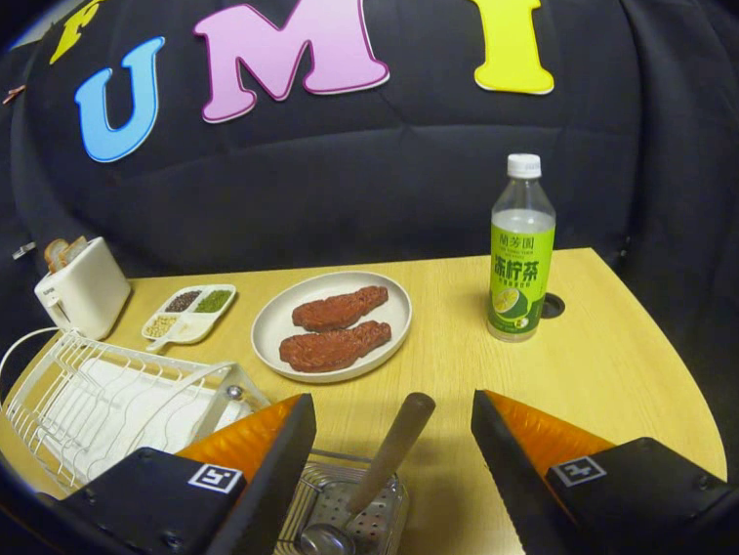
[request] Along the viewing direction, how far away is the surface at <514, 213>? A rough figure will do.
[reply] Close to 9 in.
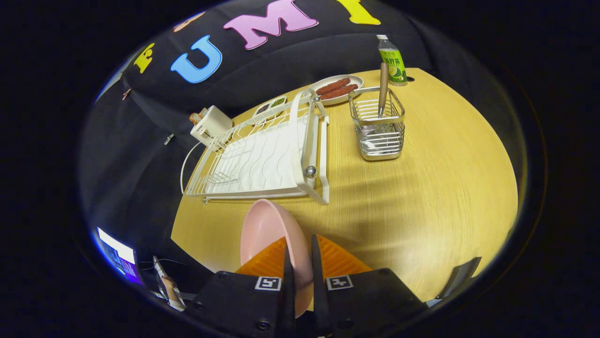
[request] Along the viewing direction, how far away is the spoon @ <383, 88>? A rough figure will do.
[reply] Close to 7 in.
